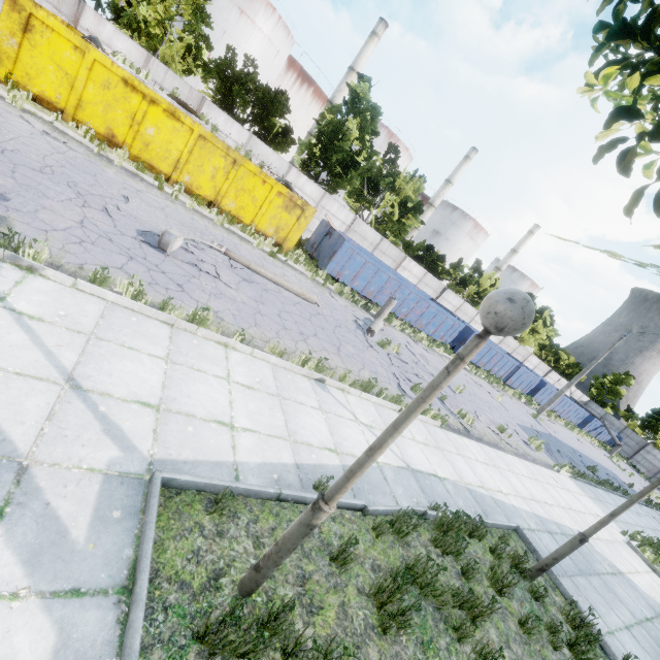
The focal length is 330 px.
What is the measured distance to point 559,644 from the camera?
16.5 feet

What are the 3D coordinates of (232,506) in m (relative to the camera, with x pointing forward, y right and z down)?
(3.68, -1.09, 1.97)

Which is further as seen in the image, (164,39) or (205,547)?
(164,39)

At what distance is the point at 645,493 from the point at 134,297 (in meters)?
9.12

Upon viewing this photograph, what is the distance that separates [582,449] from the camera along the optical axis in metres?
26.9

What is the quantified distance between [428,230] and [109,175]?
6421cm

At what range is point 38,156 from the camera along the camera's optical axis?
7996 mm

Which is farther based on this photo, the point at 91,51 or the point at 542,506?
the point at 91,51

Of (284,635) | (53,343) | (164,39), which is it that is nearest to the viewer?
(284,635)

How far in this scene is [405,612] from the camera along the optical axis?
3.63m

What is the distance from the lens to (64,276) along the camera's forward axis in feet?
15.8

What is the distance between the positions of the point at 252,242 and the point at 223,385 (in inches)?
404

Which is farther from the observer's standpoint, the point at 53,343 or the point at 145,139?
the point at 145,139

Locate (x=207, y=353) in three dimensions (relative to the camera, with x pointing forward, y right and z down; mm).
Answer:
(5738, -2125, 403)

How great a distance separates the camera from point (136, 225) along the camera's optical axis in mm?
8164

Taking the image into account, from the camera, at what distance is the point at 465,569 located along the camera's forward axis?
5121mm

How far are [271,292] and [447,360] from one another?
566 inches

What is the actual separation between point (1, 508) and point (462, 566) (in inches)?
229

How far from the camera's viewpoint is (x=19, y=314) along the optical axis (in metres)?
4.00

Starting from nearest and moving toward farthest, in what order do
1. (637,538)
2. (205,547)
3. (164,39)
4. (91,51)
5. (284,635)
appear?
1. (284,635)
2. (205,547)
3. (91,51)
4. (637,538)
5. (164,39)

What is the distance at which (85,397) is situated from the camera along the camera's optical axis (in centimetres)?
365

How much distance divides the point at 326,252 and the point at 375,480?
48.4 feet

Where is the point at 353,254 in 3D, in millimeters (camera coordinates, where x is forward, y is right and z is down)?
(18078, 1271, -4152)
